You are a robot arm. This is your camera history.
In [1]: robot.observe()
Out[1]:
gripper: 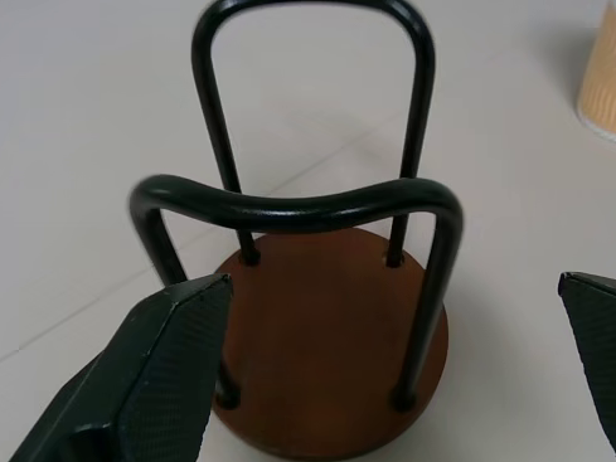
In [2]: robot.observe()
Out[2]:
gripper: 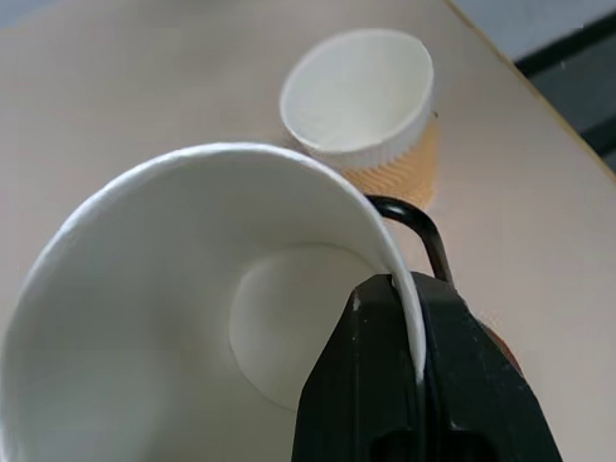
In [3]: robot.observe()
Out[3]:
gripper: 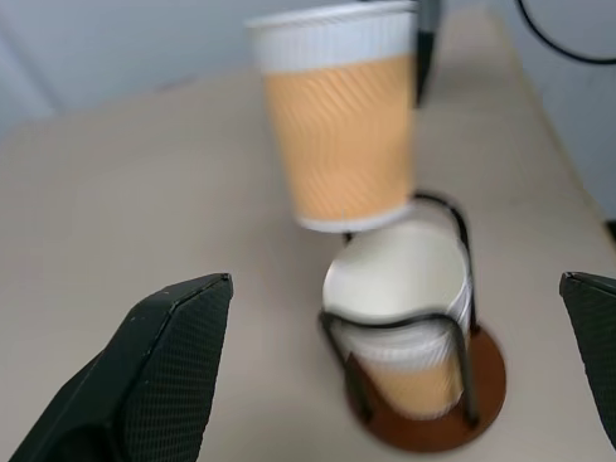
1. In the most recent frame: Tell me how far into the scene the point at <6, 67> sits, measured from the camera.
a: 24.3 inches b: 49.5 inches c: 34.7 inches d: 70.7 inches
c
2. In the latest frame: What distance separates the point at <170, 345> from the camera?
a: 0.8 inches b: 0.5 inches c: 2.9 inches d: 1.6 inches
c
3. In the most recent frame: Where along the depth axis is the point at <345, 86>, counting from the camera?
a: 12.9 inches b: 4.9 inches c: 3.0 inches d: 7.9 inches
d
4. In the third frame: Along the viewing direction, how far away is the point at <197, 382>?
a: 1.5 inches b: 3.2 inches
b
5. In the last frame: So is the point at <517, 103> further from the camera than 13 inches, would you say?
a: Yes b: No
a
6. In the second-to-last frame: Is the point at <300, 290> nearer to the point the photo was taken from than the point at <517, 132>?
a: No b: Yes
b
